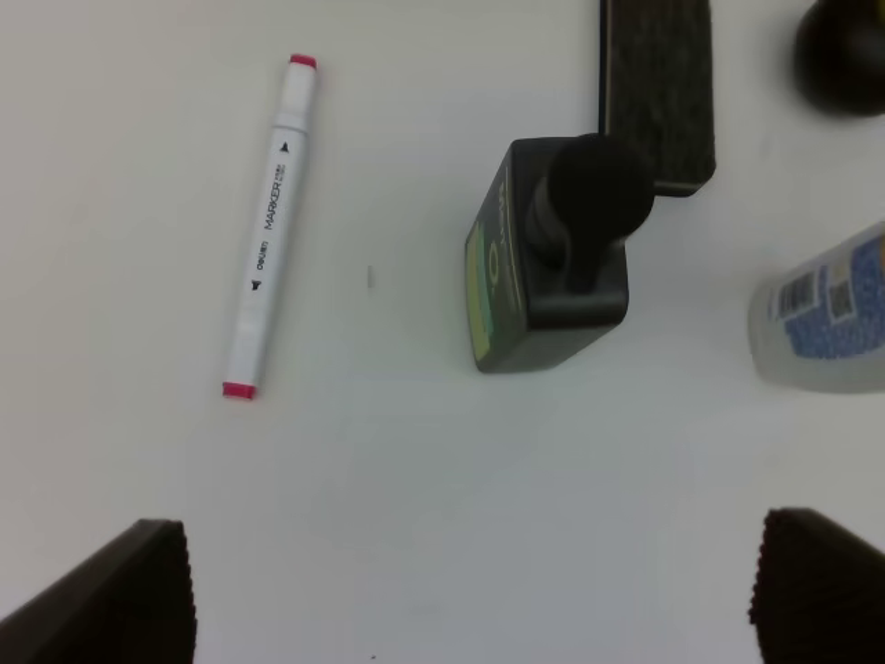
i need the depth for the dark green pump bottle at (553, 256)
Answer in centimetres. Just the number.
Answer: 25.5
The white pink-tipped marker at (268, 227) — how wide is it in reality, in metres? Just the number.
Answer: 0.015
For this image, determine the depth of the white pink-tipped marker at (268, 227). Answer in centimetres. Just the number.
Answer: 35.1
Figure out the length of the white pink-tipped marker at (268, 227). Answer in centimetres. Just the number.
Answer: 15.0
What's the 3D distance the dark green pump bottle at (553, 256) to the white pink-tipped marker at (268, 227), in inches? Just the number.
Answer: 5.8
